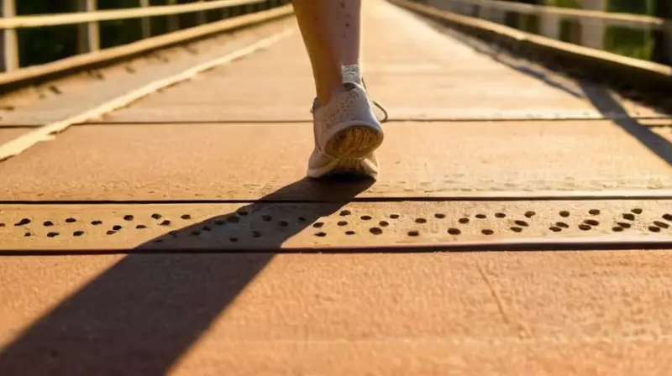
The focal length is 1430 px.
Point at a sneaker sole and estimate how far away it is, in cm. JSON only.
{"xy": [343, 170], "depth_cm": 209.9}
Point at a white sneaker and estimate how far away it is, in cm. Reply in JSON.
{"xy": [346, 134], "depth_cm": 196.0}
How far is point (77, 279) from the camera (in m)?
1.656
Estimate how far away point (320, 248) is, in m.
1.752
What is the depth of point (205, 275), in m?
1.657
